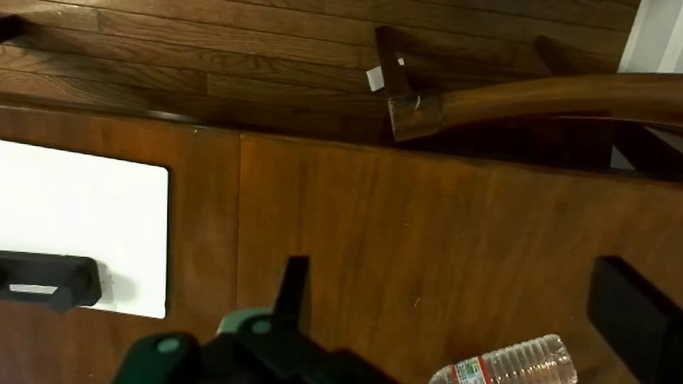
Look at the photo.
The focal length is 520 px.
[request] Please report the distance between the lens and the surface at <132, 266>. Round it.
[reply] The depth of the surface at <132, 266> is 61 cm.
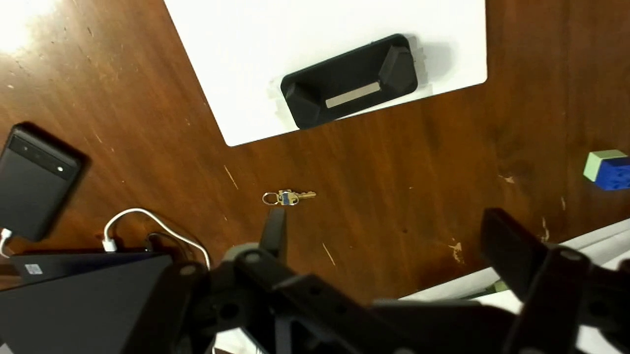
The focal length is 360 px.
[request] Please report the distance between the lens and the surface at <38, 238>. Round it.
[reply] The depth of the surface at <38, 238> is 49 cm.
